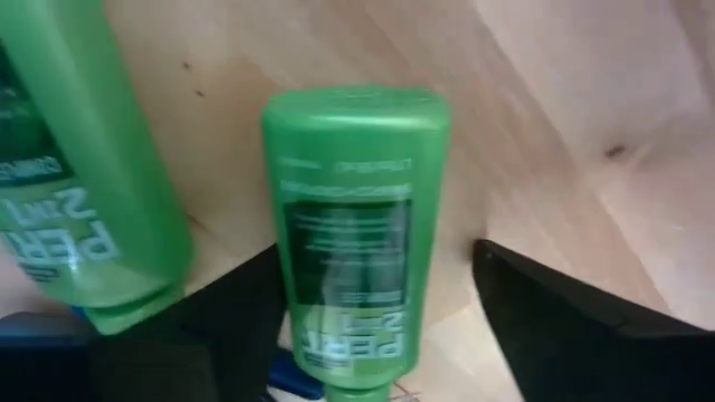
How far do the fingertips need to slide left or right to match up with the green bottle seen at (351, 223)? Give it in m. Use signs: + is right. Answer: -0.011
